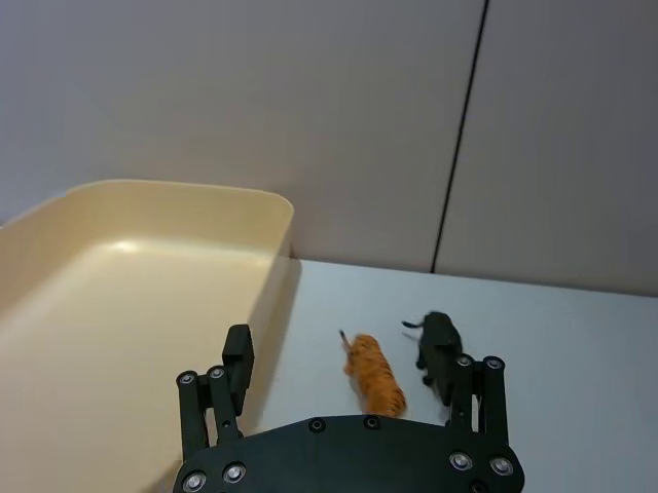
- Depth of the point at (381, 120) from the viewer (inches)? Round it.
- Around 16 in
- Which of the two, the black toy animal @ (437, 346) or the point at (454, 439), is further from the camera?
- The black toy animal @ (437, 346)
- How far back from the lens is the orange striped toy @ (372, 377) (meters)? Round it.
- Around 0.27 m
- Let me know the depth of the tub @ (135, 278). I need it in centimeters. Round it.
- Around 43 cm
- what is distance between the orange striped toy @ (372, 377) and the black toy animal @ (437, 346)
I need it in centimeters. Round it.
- Around 12 cm
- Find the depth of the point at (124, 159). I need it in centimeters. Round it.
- Around 46 cm
